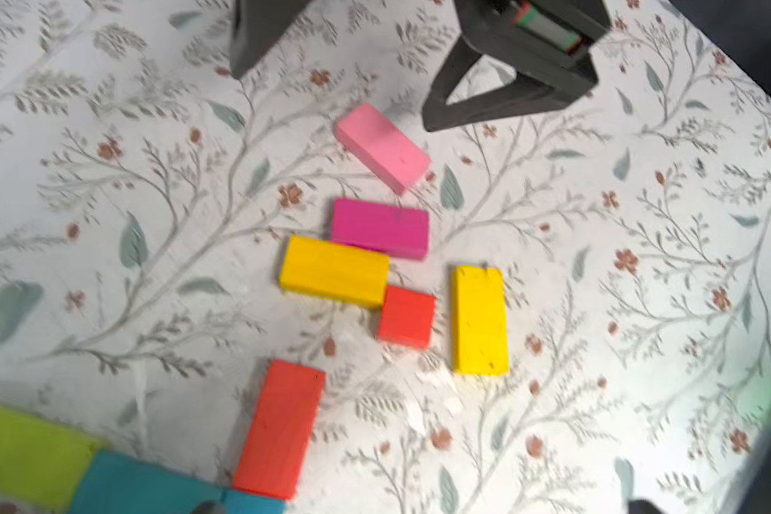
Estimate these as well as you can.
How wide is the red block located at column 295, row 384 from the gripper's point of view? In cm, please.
2.9 centimetres or so.
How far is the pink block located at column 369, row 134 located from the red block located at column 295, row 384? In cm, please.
My estimate is 15.3 centimetres.
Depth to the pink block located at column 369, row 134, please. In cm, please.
30.1 centimetres, roughly.
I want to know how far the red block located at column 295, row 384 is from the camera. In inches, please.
9.4 inches, roughly.
